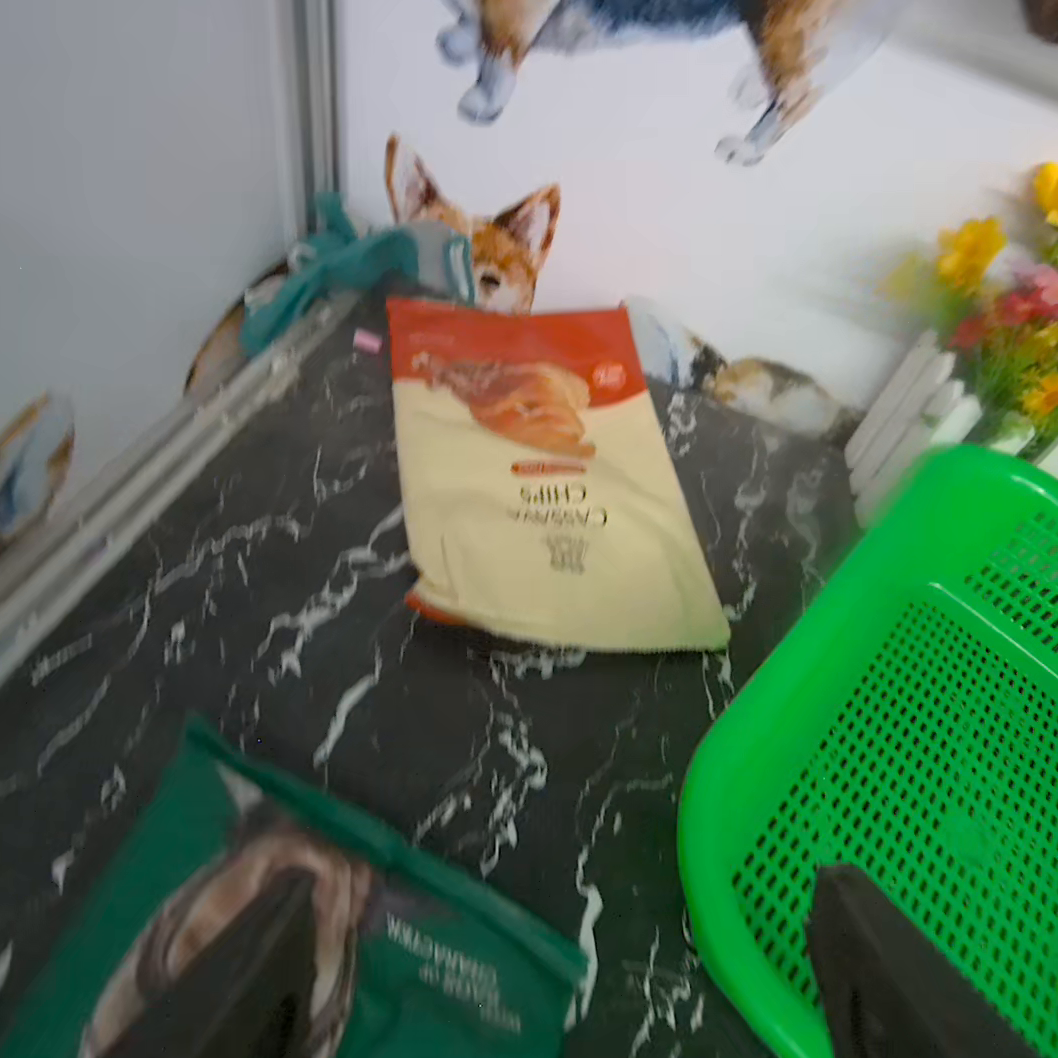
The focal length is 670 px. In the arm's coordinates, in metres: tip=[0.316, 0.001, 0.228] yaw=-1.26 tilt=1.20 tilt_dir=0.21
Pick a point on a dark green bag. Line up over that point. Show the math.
Dark green bag: pixel (444, 975)
Going straight down, the gripper lands at: (431, 1051)
Gap right in the picture ≈ 0.002 m
Gap up in the picture ≈ 0.023 m
Picture right, in the arm's axes = (cos(yaw), sin(yaw)) = (cos(-1.26), sin(-1.26)) = (0.306, -0.952)
Picture up, in the arm's axes = (-sin(yaw), cos(yaw)) = (0.952, 0.306)
Move = gap right × picture right + gap up × picture up = 0.002 × (0.306, -0.952) + 0.023 × (0.952, 0.306) = (0.023, 0.005) m
Goal = tip + move = (0.316, 0.001) + (0.023, 0.005) = (0.339, 0.006) m
Length of the move = √(0.023² + 0.005²) = 0.024 m
Lined up to begin with (within 0.02 m)? 0.024 ≥ 0.02, so no
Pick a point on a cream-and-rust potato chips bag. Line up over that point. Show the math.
Cream-and-rust potato chips bag: pixel (550, 529)
Going straight down, the gripper lands at: (431, 1051)
Gap right in the picture ≈ 0.040 m
Gap up in the picture ≈ 0.248 m
Picture right, in the arm's axes = (cos(yaw), sin(yaw)) = (cos(-1.26), sin(-1.26)) = (0.306, -0.952)
Picture up, in the arm's axes = (-sin(yaw), cos(yaw)) = (0.952, 0.306)
Move = gap right × picture right + gap up × picture up = 0.040 × (0.306, -0.952) + 0.248 × (0.952, 0.306) = (0.248, 0.038) m
Goal = tip + move = (0.316, 0.001) + (0.248, 0.038) = (0.564, 0.039) m
Length of the move = √(0.248² + 0.038²) = 0.251 m
Lined up to begin with (within 0.02 m)? 0.251 ≥ 0.02, so no
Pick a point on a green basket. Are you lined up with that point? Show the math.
Green basket: pixel (1024, 725)
Going straight down, the gripper lands at: (431, 1051)
Gap right in the picture ≈ 0.347 m
Gap up in the picture ≈ 0.163 m
Picture right, in the arm's axes = (cos(yaw), sin(yaw)) = (cos(-1.26), sin(-1.26)) = (0.306, -0.952)
Picture up, in the arm's axes = (-sin(yaw), cos(yaw)) = (0.952, 0.306)
Move = gap right × picture right + gap up × picture up = 0.347 × (0.306, -0.952) + 0.163 × (0.952, 0.306) = (0.261, -0.280) m
Goal = tip + move = (0.316, 0.001) + (0.261, -0.280) = (0.577, -0.279) m
Length of the move = √(0.261² + (-0.280)²) = 0.383 m
Lined up (within 0.02 m)? 0.383 ≥ 0.02, so no
